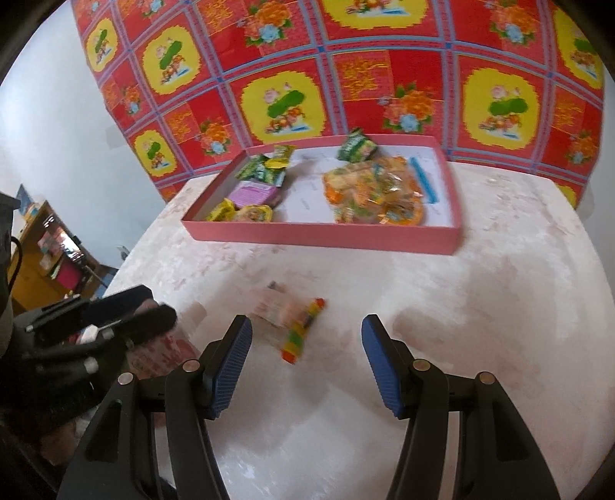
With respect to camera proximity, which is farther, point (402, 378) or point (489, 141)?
point (489, 141)

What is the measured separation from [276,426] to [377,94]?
339 mm

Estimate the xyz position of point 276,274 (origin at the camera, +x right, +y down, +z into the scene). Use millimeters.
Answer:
(-27, 14, 200)

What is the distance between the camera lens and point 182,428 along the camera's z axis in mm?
45

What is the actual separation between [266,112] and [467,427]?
365 mm

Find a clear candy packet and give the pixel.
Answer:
(285, 315)

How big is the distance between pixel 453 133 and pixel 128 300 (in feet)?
1.252

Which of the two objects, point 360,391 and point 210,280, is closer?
point 360,391

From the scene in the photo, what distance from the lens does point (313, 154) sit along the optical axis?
0.315 meters

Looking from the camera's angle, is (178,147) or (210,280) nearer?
(210,280)

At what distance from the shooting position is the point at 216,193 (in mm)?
296

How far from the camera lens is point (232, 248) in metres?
0.236

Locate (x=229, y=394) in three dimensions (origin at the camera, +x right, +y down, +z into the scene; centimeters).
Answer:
(-3.0, 5.2, 7.6)

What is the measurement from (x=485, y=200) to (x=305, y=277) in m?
0.207

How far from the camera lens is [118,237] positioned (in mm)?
782

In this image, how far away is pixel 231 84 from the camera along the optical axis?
250 millimetres

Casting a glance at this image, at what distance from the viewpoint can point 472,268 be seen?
0.155 metres

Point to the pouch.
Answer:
(162, 354)

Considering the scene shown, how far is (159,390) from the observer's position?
62mm
